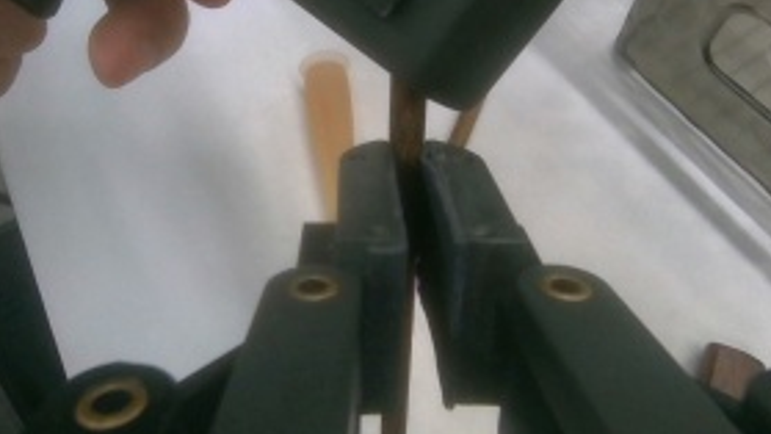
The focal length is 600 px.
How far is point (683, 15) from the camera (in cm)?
20.5
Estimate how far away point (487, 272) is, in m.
0.067
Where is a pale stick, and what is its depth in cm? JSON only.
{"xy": [327, 117], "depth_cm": 24.5}
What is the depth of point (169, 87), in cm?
26.0
